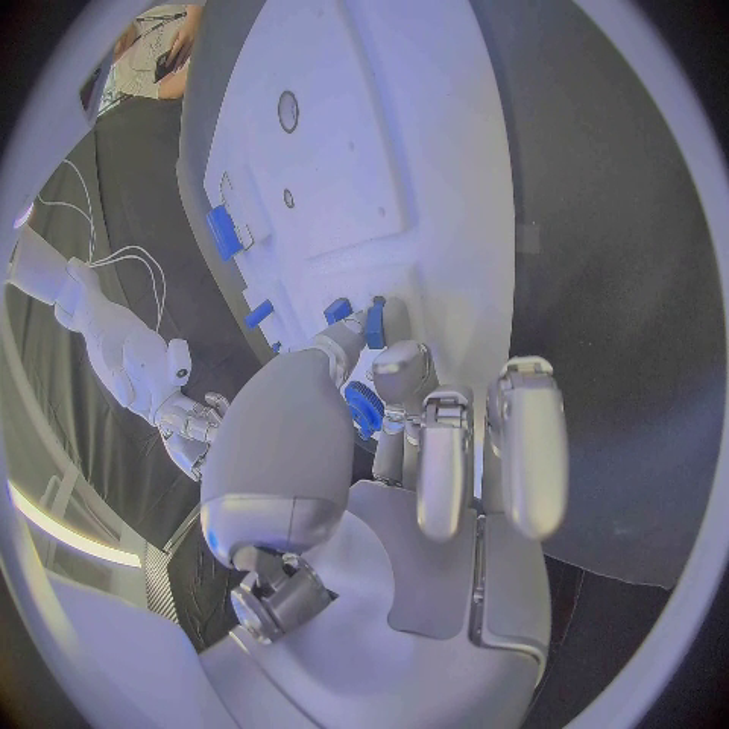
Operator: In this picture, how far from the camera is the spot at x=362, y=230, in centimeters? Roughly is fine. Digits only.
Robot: 10
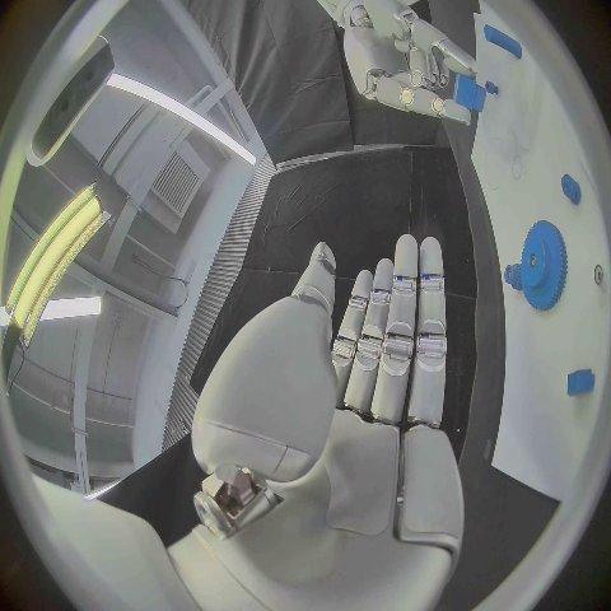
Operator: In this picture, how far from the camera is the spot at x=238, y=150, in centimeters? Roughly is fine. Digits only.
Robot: 145
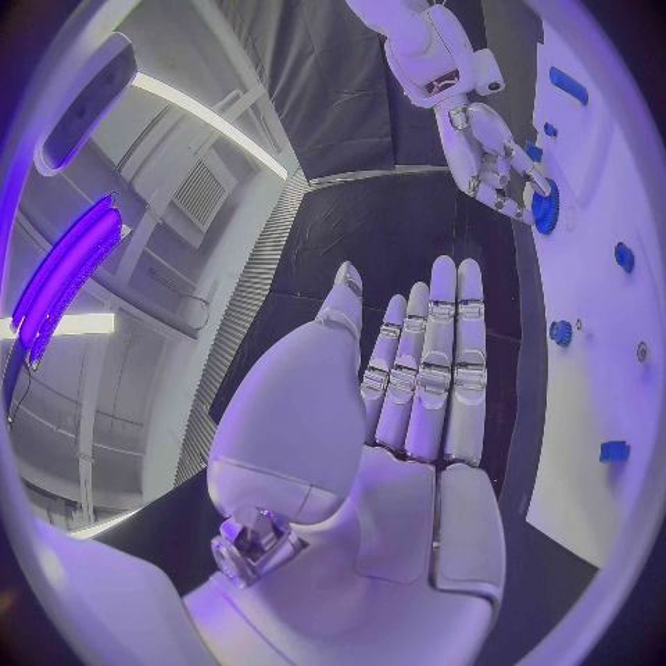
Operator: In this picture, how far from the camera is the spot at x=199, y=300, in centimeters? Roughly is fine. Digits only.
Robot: 170
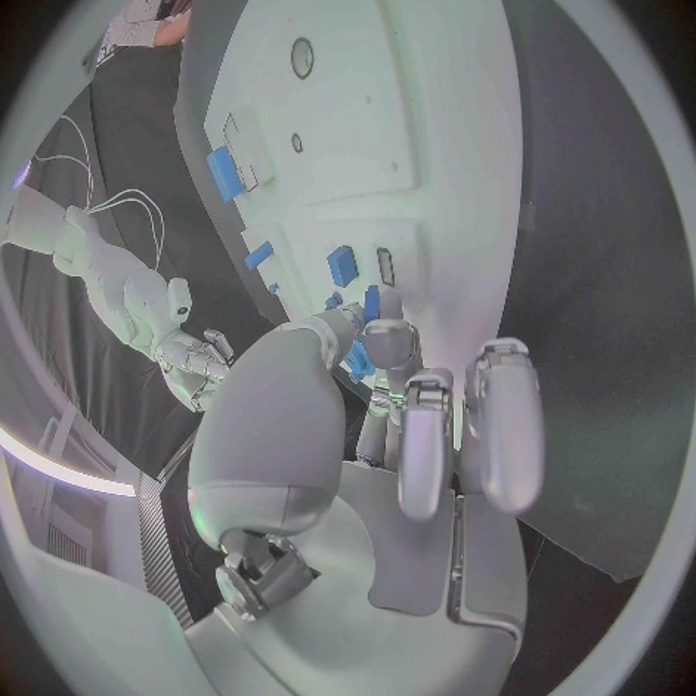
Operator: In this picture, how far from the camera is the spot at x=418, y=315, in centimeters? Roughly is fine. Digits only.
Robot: 14
